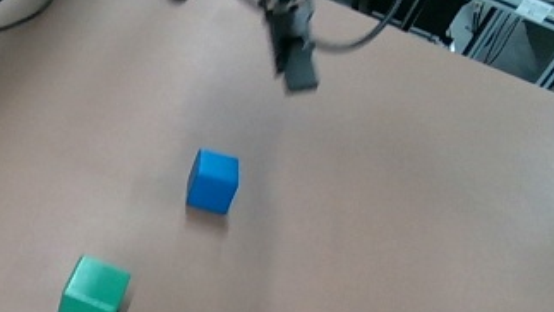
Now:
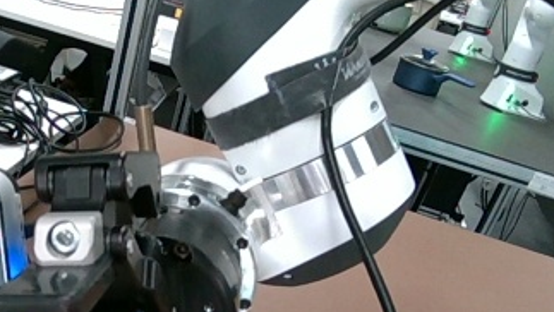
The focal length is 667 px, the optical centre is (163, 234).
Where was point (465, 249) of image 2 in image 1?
[443, 67]
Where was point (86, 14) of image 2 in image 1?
out of view
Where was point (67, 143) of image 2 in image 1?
out of view
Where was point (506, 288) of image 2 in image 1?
[473, 105]
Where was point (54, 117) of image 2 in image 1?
out of view
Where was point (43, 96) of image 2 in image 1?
out of view
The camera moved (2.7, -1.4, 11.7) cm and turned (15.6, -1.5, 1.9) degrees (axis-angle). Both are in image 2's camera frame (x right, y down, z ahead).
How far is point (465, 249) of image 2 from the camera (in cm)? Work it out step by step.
In image 1: (443, 67)
Lens distortion: small
Corrected for the turn = (443, 67) rotated by (-15.6, 1.5, -1.9) degrees = (452, 242)
Parallax in x = 452 - 465 = -13 px
Pixels from centre = 452 - 163 = 289 px
Depth = (focal length * move right - pixels from centre * move ahead) / parallax = (667 * 2.7 - 289 * 11.7) / (-13) = (1800.9 - 3381.3) / (-13) = -1580.4 / (-13) = 121.6 cm
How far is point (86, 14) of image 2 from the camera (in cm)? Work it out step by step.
In image 1: out of view, so can't triangulate
Depth: about 231.5 cm
